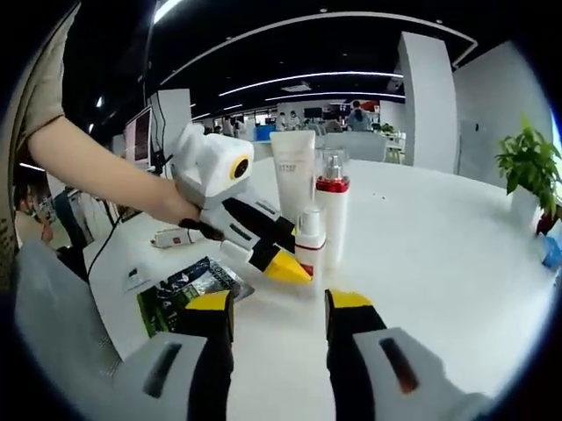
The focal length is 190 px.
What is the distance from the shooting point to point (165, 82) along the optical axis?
311.1 centimetres

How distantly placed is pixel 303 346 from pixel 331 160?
8.07 inches

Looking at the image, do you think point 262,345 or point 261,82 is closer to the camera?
point 262,345

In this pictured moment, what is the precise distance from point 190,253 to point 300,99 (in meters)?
5.790

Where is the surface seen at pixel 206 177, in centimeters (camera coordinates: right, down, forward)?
(-6.7, -2.9, 15.9)

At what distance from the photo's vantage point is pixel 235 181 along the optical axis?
192mm

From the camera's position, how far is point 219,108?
5003 millimetres

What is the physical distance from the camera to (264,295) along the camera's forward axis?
21.9 centimetres

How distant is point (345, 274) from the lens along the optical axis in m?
0.238

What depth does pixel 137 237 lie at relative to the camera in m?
0.370

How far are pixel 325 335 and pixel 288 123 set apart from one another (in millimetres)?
5581

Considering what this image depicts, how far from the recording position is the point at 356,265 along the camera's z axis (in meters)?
0.249

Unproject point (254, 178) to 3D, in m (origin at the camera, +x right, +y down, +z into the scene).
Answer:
(-0.103, -0.127, 0.741)

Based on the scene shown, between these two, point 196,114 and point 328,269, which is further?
point 196,114

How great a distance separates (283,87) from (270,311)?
5753 mm

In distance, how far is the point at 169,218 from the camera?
19.0cm

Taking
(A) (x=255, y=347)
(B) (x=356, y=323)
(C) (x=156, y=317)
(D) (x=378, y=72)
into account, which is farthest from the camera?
(D) (x=378, y=72)
